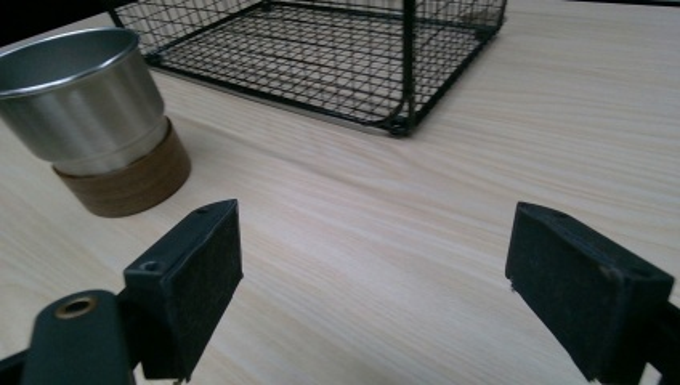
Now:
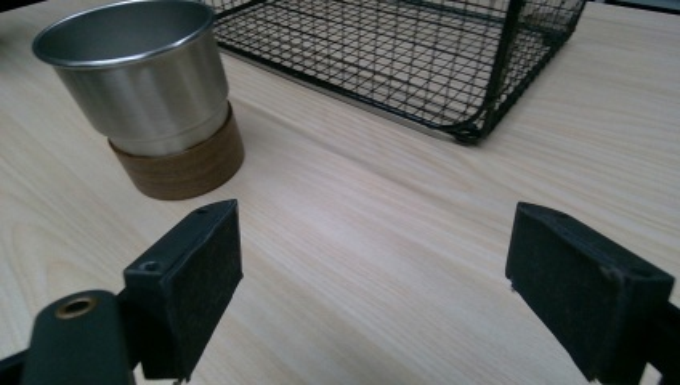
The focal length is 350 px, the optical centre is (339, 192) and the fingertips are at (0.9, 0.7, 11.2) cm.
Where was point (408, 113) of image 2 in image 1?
[343, 113]
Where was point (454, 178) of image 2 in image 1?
[386, 169]
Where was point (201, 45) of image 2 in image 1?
[127, 66]
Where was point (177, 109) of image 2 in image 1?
[112, 127]
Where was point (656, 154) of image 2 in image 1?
[575, 129]
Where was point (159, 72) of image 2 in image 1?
[87, 93]
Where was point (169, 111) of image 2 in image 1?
[104, 129]
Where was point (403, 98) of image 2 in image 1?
[337, 100]
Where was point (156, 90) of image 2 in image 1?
[87, 111]
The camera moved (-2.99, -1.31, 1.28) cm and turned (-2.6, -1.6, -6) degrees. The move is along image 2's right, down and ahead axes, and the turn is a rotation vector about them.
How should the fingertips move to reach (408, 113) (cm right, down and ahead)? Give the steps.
In image 1: (343, 113)
Lens distortion: small
Corrected for the turn = (343, 113) rotated by (2.6, 1.6, 6) degrees = (362, 97)
Disparity in x = 362 - 408 = -46 px
Pixels from centre = 362 - 339 = 23 px
Depth = (focal length × move right - pixels from centre × move ahead) / disparity = (350 × (-2.99) - 23 × 1.28) / (-46) = (-1046.5 - 29.44) / (-46) = -1075.94 / (-46) = 23.4 cm
Right of the camera = (x - centre x) × depth / focal length = (408 - 339) × 23.4 / 350 = 4.6 cm
Down from the camera = (y - centre y) × depth / focal length = (113 - 192) × 23.4 / 350 = -5.3 cm
Offset = (right, down, depth) - fingertips = (4.6, -5.3, 23.4) - (0.9, 0.7, 11.2) = (3.7, -6.0, 12.2) cm
Is that point where the fingertips would close? no
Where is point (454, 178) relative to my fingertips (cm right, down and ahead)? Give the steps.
In image 1: (386, 169)
Lens distortion: small
Corrected for the turn = (386, 169) rotated by (2.6, 1.6, 6) degrees = (399, 158)
Disparity in x = 399 - 454 = -55 px
Pixels from centre = 399 - 339 = 60 px
Depth = (focal length × move right - pixels from centre × move ahead) / disparity = (350 × (-2.99) - 60 × 1.28) / (-55) = (-1046.5 - 76.8) / (-55) = -1123.3 / (-55) = 20.4 cm
Right of the camera = (x - centre x) × depth / focal length = (454 - 339) × 20.4 / 350 = 6.7 cm
Down from the camera = (y - centre y) × depth / focal length = (178 - 192) × 20.4 / 350 = -0.8 cm
Offset = (right, down, depth) - fingertips = (6.7, -0.8, 20.4) - (0.9, 0.7, 11.2) = (5.8, -1.5, 9.2) cm
Is that point where the fingertips would close? no
